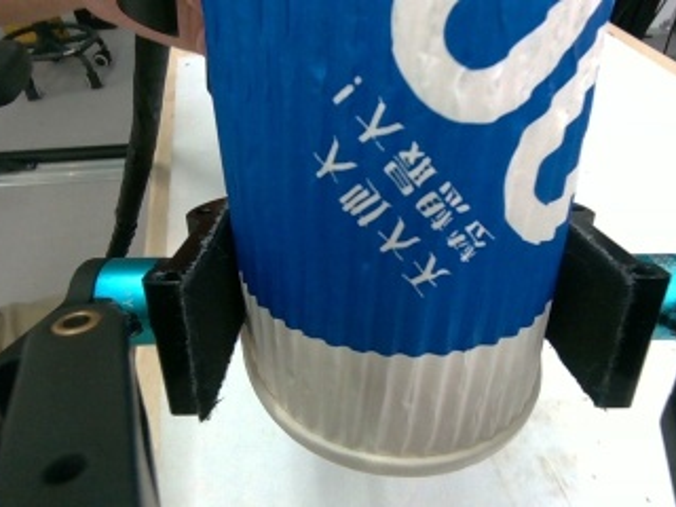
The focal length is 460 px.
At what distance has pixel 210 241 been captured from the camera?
0.287 feet

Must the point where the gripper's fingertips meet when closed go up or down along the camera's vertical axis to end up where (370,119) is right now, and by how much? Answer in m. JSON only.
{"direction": "up", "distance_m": 0.024}

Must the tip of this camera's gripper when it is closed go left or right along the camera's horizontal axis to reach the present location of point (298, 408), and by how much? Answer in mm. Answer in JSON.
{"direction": "left", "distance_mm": 19}

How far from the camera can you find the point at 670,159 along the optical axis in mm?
368

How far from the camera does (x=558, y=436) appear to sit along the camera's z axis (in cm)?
20.7

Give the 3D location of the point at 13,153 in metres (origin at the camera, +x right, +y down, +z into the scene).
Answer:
(-0.949, -0.294, 1.356)

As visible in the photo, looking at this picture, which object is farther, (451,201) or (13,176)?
(13,176)

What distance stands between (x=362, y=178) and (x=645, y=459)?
21.6 cm

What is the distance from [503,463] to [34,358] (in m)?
0.19

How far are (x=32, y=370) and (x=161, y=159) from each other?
0.33m

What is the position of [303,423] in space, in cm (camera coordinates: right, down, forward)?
(-0.7, 3.3, 8.9)

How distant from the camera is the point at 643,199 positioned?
1.085ft

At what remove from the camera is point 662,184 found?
13.53 inches

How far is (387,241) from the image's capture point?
2.67 inches

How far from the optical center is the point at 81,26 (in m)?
1.77

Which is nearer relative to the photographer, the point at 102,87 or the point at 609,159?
the point at 609,159

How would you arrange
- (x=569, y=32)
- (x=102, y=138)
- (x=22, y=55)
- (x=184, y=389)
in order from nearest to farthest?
(x=569, y=32) → (x=184, y=389) → (x=22, y=55) → (x=102, y=138)

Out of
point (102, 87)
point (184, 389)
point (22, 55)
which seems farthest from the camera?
point (102, 87)

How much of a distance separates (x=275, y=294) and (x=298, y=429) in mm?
29

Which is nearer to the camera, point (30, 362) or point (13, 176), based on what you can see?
point (30, 362)

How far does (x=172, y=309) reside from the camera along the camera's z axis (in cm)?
7.7

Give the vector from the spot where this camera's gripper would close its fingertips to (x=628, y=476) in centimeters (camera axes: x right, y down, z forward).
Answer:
(11.5, 9.0, 8.3)

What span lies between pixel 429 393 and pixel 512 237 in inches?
1.20

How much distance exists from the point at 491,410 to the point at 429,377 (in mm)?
17

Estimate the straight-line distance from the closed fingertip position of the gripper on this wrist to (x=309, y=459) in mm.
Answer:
124

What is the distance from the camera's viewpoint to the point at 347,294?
0.239ft

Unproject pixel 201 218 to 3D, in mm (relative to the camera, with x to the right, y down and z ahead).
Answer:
(-29, -7, 98)
